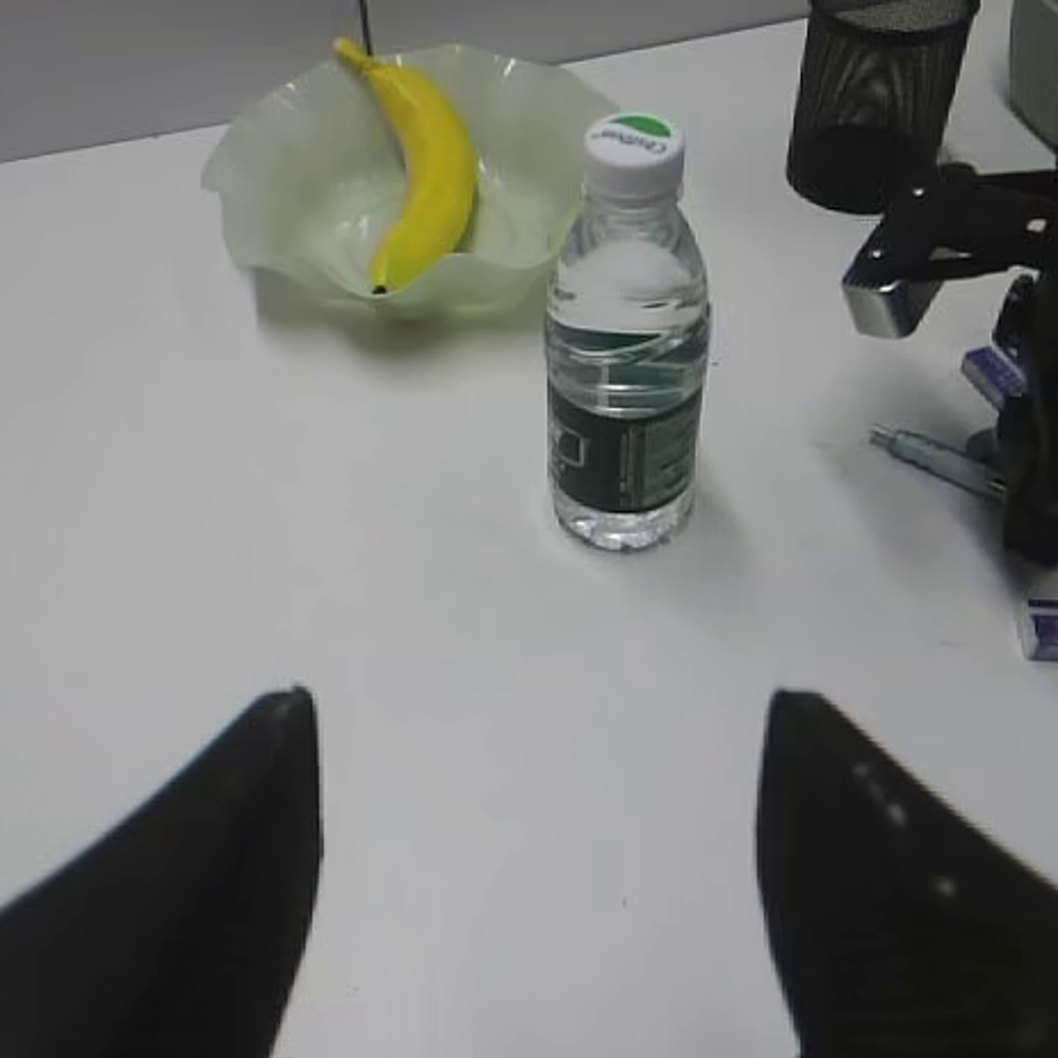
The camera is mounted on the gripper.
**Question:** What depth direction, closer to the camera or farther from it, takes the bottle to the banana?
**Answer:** farther

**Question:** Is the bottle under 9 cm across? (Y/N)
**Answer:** Y

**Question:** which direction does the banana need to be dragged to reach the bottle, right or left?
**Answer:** right

